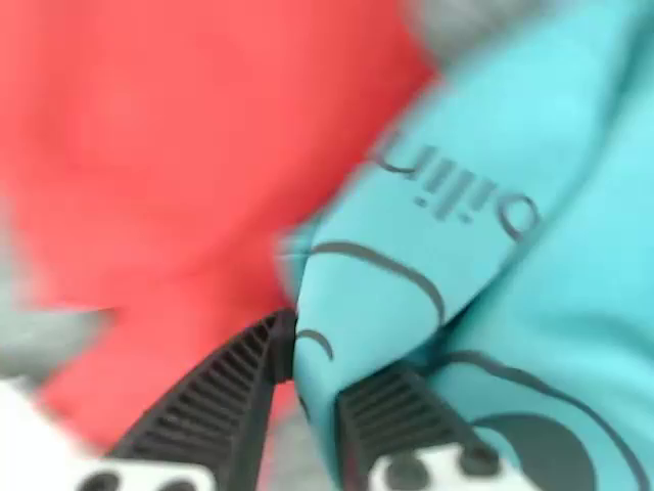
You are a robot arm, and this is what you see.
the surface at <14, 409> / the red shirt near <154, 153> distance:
0.129 meters
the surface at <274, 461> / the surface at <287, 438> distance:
0.011 meters
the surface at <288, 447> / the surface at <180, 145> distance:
0.127 meters
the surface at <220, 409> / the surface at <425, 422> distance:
0.040 meters
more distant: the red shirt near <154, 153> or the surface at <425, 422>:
the red shirt near <154, 153>
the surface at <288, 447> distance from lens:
0.191 meters
